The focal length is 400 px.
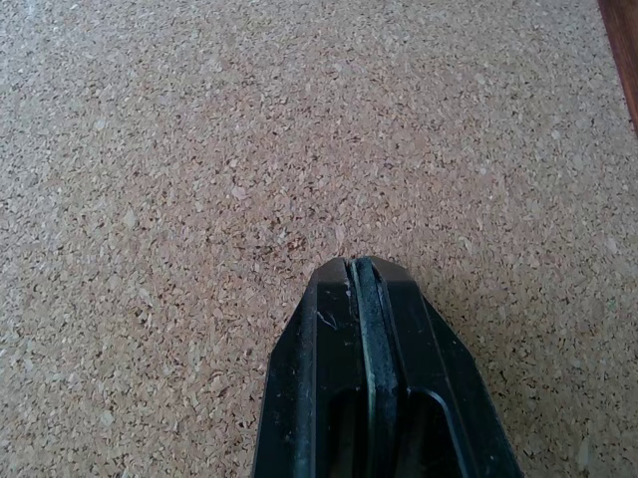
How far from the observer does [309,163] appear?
0.120 metres

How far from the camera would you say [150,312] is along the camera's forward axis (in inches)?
4.10

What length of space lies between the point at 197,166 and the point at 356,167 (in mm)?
48

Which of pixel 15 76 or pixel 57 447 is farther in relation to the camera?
pixel 15 76

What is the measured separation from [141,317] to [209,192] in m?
0.040

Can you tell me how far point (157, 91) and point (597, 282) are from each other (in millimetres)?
146

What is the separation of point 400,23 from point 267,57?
5.0 centimetres

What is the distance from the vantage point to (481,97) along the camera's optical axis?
12.8 centimetres

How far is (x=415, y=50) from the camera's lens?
0.136m

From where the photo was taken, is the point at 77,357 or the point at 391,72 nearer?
the point at 77,357

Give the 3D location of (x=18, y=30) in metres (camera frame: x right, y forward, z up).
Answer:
(-0.114, 0.148, 0.080)

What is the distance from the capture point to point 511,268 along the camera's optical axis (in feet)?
0.347

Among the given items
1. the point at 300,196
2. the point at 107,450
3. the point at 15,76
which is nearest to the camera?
the point at 107,450

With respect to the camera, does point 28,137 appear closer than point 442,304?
No

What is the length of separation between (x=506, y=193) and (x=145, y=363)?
11.0cm

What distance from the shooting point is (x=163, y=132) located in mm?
126

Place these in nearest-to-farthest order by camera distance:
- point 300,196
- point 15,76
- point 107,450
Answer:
1. point 107,450
2. point 300,196
3. point 15,76

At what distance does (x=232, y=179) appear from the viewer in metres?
0.119

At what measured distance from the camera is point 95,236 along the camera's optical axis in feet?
0.371

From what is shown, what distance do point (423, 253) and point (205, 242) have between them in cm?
6.1

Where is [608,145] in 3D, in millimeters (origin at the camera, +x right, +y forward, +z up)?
(89, 119, 29)

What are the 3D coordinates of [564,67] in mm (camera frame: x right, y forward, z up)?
(83, 131, 59)

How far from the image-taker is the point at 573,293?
0.103m
